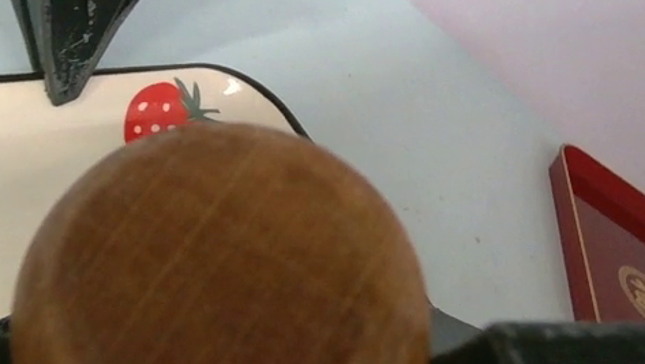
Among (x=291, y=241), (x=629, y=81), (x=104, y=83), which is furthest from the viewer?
(x=629, y=81)

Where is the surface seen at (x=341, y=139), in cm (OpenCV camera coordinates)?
(1.1, -2.7, 37.7)

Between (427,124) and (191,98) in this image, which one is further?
(427,124)

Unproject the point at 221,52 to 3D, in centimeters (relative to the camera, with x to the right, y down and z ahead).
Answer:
(-6.4, -8.2, 36.3)

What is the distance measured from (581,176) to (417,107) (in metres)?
0.17

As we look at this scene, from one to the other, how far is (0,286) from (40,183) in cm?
4.9

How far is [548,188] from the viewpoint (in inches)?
19.76

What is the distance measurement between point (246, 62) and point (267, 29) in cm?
5.4

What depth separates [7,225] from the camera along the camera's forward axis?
20.7cm

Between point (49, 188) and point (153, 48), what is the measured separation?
0.426ft

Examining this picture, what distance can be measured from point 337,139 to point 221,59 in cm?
8.9

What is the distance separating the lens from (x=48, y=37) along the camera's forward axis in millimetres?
219

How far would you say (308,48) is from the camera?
0.43 metres

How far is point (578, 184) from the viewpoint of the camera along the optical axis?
535mm

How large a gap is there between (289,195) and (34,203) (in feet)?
0.61

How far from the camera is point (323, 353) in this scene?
2.25 inches

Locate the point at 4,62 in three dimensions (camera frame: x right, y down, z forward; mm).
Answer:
(-150, -57, 256)

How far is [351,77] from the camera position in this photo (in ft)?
1.43

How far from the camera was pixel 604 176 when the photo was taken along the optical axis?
1.778 ft

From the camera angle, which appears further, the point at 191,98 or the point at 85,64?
the point at 191,98

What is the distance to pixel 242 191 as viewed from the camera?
0.216 feet

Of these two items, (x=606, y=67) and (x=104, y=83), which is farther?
(x=606, y=67)

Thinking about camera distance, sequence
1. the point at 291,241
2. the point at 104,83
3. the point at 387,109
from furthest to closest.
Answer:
the point at 387,109 → the point at 104,83 → the point at 291,241
